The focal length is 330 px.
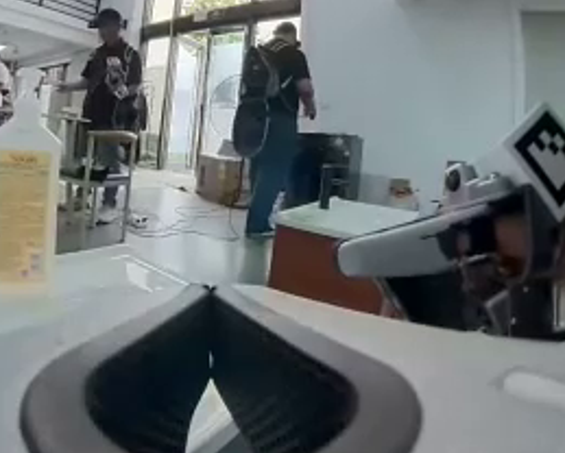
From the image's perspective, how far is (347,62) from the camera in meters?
3.420

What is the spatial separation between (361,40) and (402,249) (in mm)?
3798

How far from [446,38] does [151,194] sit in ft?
11.669

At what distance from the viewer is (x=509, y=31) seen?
107.79 inches

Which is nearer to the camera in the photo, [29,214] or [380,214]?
[29,214]

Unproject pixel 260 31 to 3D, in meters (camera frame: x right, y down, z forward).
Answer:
(-0.223, -2.735, 4.133)

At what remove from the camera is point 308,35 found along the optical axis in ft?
11.557

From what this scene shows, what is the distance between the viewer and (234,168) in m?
3.752

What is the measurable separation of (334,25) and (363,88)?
33.13 inches

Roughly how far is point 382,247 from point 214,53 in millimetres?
5253

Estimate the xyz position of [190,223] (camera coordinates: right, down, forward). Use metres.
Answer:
(-0.736, -0.007, 2.662)

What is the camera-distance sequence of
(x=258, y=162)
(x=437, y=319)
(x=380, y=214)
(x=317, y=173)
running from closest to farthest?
1. (x=437, y=319)
2. (x=380, y=214)
3. (x=258, y=162)
4. (x=317, y=173)

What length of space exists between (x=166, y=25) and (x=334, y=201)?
16.899ft

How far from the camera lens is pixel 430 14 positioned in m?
2.967

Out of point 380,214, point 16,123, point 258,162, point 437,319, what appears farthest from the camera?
point 258,162

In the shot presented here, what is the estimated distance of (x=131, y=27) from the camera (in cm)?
480.7

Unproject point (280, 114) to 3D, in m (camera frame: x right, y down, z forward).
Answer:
(0.002, -0.784, 2.259)

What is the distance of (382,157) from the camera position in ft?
11.468

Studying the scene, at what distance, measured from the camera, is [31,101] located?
32.7cm

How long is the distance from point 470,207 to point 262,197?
7.623 feet

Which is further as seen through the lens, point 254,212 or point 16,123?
point 254,212

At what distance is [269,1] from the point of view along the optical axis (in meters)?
3.899

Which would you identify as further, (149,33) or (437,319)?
(149,33)
